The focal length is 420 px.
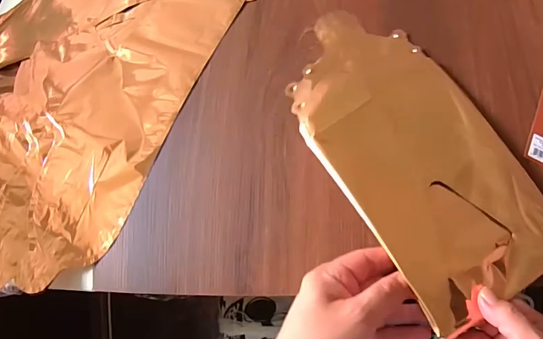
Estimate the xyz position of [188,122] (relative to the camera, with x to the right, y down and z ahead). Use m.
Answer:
(-0.076, -0.044, 0.378)

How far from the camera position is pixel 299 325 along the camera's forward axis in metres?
0.251

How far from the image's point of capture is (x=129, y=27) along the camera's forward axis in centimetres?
43.1

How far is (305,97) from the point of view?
0.356 m

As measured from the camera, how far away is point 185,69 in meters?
0.397

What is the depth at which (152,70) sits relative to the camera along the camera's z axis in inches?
15.91

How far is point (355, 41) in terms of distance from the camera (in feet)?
1.208

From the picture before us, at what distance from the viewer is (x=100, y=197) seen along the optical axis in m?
0.373

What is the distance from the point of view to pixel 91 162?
38.5 centimetres

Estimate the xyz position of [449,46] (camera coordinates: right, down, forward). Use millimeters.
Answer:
(155, -116, 349)

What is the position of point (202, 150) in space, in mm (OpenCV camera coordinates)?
(-61, -18, 367)

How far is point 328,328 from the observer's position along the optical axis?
238 mm
